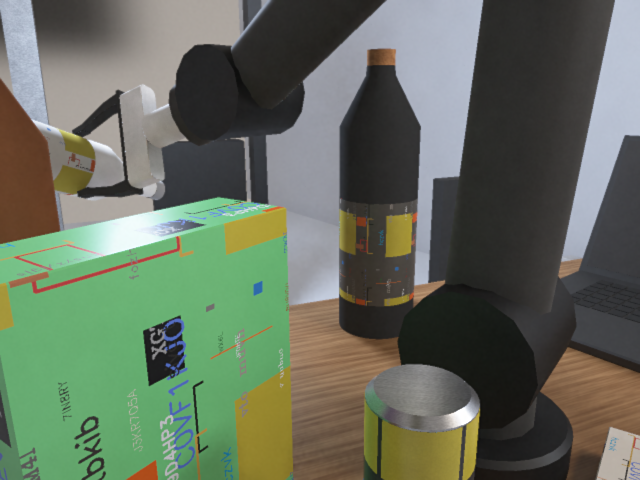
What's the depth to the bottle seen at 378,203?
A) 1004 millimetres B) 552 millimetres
B)
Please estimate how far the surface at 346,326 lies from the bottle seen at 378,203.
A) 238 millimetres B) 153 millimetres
B)
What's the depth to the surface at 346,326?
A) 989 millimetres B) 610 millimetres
B)
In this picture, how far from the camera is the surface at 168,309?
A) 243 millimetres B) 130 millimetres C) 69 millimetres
A)
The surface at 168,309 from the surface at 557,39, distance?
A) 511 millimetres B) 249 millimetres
B)
